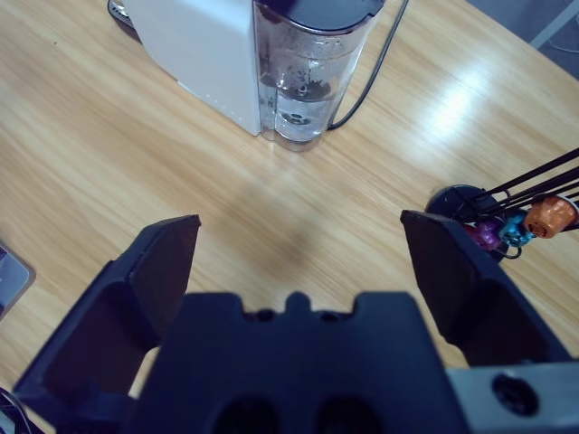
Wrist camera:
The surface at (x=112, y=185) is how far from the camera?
30.8cm
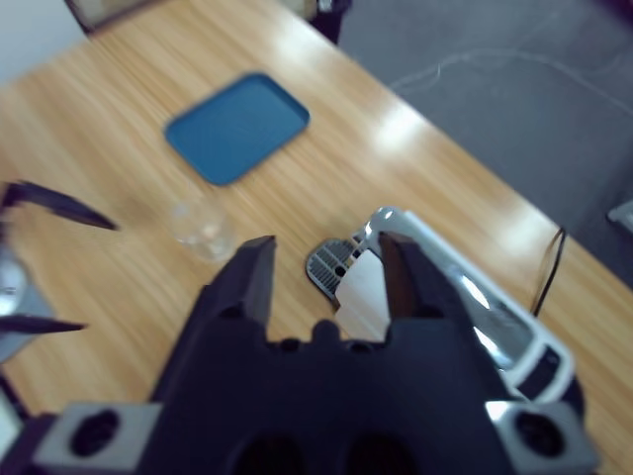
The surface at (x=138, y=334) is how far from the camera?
41.6cm
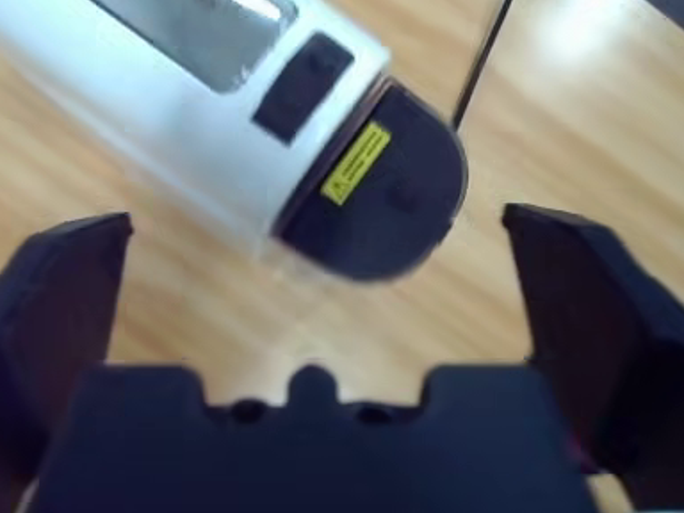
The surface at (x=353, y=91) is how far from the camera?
21.1cm
